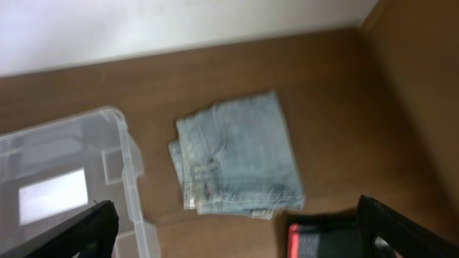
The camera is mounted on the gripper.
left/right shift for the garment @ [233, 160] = 1cm to the right.
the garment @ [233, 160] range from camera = 45cm.
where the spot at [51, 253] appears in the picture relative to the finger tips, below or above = Below.
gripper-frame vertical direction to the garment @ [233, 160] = Down.
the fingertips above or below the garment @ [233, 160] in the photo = Below.
